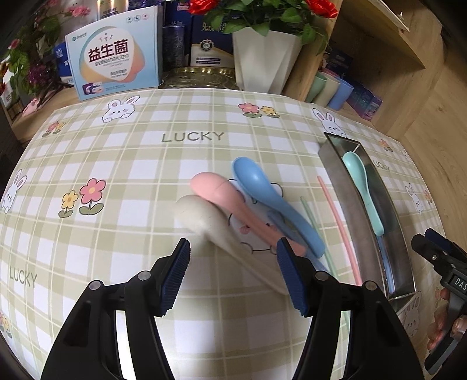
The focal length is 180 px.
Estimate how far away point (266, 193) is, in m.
0.20
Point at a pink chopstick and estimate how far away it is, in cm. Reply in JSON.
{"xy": [350, 255], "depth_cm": 18.2}
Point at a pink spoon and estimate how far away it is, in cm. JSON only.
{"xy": [211, 186], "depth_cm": 18.7}
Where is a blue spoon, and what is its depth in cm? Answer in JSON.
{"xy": [248, 174], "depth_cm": 20.5}
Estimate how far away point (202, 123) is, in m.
0.27
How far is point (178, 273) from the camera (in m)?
0.09
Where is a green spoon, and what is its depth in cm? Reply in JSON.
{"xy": [355, 168], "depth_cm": 24.7}
